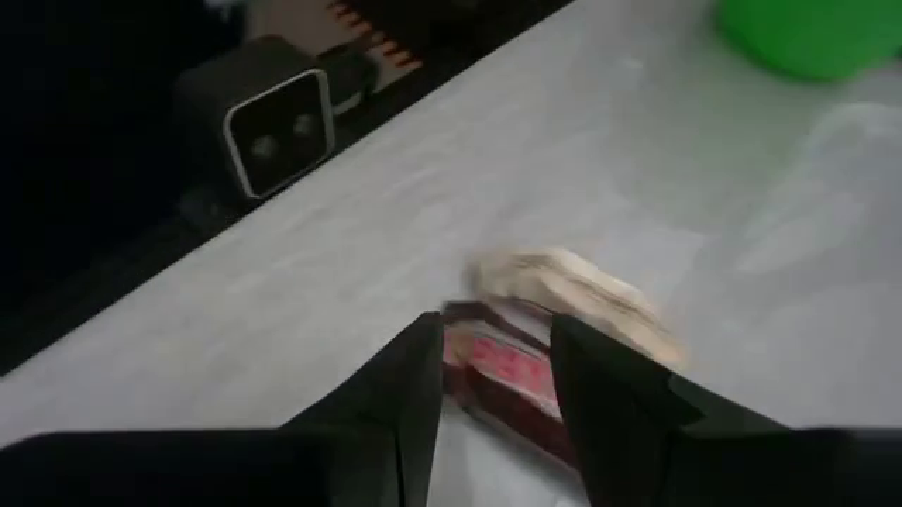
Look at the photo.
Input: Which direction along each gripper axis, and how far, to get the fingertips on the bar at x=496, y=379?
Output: Right: 0.3 centimeters, then down: 2.8 centimeters, then forward: 2.1 centimeters
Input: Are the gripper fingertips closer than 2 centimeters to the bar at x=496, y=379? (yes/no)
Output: No
